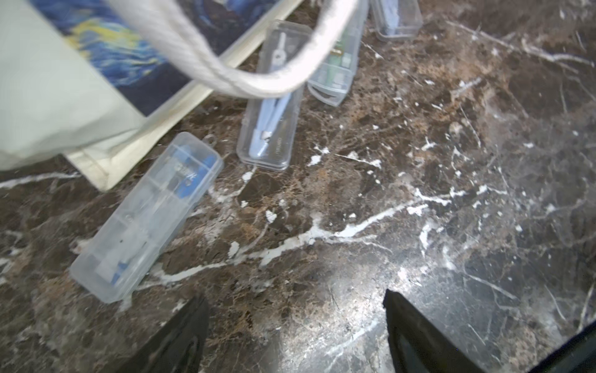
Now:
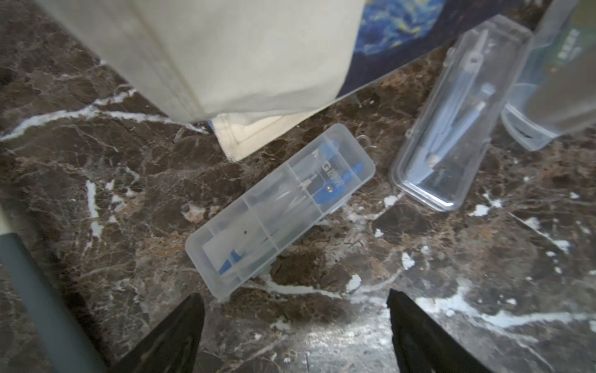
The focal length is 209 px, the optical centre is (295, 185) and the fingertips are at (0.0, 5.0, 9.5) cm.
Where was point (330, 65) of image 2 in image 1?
[104, 98]
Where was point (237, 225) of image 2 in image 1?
[115, 239]
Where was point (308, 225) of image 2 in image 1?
[180, 217]
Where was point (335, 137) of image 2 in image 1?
[183, 143]
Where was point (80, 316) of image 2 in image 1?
out of view
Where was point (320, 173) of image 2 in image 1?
[175, 173]
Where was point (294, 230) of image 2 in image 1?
[169, 226]
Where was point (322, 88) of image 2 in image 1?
[117, 114]
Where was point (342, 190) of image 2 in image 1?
[197, 181]
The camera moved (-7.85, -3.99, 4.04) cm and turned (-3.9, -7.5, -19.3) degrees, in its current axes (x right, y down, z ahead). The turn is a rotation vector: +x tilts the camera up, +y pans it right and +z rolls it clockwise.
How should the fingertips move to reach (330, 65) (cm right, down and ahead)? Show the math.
Same point in image 1: (104, 98)
Lens distortion: small
Corrected for the turn = (104, 98) rotated by (3.9, 7.5, 19.3) degrees = (180, 39)
Disparity in x = 180 - 330 = -150 px
Pixels from centre = 180 - 295 = -115 px
Depth = (focal length * move right - pixels from centre * move ahead) / disparity = (209 * (-7.85) - (-115) * 4.04) / (-150) = (-1640.65 - (-464.6)) / (-150) = -1176.05 / (-150) = 7.8 cm
Right of the camera ~ 1.3 cm
Down from the camera ~ -4.3 cm
Offset = (right, down, depth) - fingertips = (1.3, -4.3, 7.8) - (0.0, 5.0, 9.5) = (1.3, -9.3, -1.7) cm
If I closed now, would that point be between the fingertips? no
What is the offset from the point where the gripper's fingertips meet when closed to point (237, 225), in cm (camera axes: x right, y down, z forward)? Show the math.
Same point in image 1: (115, 239)
Lens distortion: small
Corrected for the turn = (115, 239) rotated by (3.9, 7.5, 19.3) degrees = (154, 168)
Disparity in x = 154 - 237 = -83 px
Pixels from centre = 154 - 295 = -141 px
Depth = (focal length * move right - pixels from centre * move ahead) / disparity = (209 * (-7.85) - (-141) * 4.04) / (-83) = (-1640.65 - (-569.64)) / (-83) = -1071.01 / (-83) = 12.9 cm
Right of the camera ~ -3.6 cm
Down from the camera ~ 2.3 cm
Offset = (right, down, depth) - fingertips = (-3.6, 2.3, 12.9) - (0.0, 5.0, 9.5) = (-3.6, -2.7, 3.4) cm
If I closed now, would that point be between the fingertips? no
